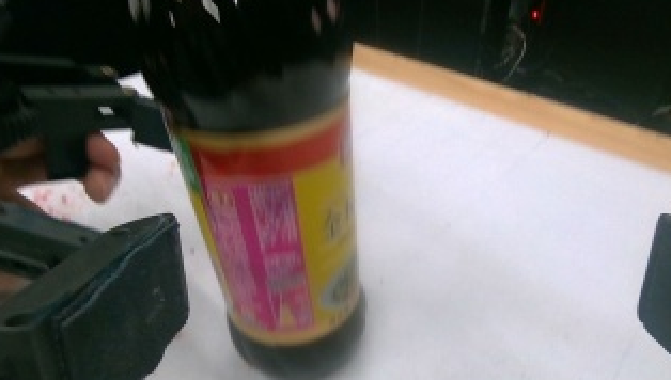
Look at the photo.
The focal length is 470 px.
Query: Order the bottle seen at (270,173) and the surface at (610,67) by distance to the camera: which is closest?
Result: The bottle seen at (270,173)
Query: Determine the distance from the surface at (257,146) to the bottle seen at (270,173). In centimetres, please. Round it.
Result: ~1 centimetre
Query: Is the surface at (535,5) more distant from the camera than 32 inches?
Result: Yes
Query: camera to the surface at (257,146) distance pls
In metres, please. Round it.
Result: ~0.14 metres
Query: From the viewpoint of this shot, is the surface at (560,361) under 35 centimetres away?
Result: Yes
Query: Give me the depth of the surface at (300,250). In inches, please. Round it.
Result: ~6 inches
